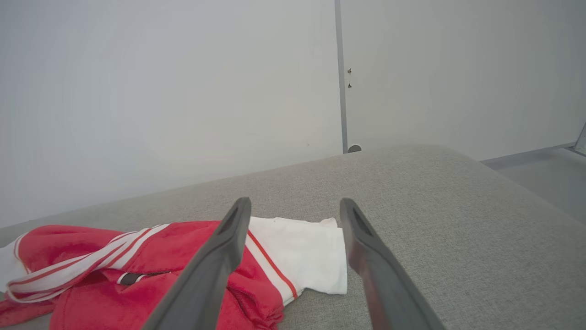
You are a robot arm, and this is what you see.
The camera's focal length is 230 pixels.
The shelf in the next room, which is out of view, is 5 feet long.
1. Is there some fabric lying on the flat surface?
Yes, a piece of fabric is lying on it.
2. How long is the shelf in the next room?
5 feet long
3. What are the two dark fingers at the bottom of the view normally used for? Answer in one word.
Gripping
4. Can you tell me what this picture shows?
Two dark gripper fingers reach over a grey surface where a crumpled red and white cloth lies, with pale panels behind it.
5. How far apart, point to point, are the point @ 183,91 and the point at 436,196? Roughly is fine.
I'd say 539 mm.
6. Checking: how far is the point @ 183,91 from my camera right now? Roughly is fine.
I'd estimate 519 mm.
